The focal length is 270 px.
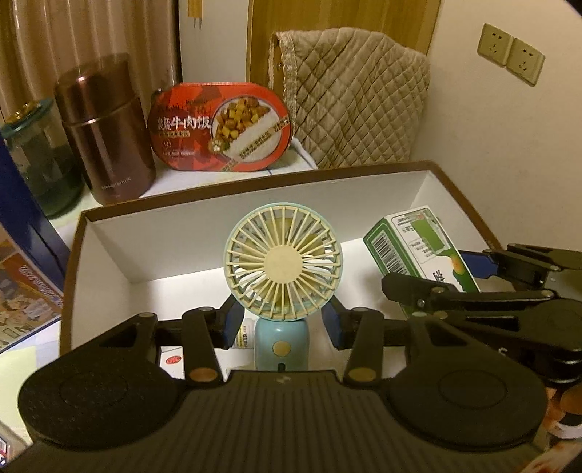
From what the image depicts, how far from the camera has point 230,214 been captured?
0.224m

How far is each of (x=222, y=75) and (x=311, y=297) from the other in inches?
23.33

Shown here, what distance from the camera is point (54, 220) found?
0.303m

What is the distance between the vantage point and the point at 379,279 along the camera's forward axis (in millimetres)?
292

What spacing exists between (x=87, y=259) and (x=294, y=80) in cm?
39.0

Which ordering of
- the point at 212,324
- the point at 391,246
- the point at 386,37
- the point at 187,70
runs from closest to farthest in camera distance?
the point at 212,324 → the point at 391,246 → the point at 386,37 → the point at 187,70

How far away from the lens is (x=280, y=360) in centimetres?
12.0

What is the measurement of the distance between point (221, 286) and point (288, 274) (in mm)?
165

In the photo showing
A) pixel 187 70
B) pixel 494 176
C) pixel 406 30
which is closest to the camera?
pixel 406 30

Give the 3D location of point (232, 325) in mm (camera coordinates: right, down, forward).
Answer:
(-23, 42, 117)

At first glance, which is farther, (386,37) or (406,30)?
(406,30)

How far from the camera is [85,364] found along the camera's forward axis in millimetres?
53

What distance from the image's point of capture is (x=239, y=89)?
320mm

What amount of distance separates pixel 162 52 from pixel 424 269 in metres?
1.271

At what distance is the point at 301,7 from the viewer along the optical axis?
347 mm

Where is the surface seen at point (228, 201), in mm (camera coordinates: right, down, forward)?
(-44, -24, 213)

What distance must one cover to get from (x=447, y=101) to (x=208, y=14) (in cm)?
64.9

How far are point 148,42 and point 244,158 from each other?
1040mm

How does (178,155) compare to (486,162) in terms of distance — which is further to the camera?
(486,162)

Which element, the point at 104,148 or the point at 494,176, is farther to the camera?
the point at 494,176

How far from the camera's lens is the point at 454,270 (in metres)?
0.155

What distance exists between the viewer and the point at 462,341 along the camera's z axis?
0.067 metres

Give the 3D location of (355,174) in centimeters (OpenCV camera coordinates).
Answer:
(6.4, -5.1, 23.3)
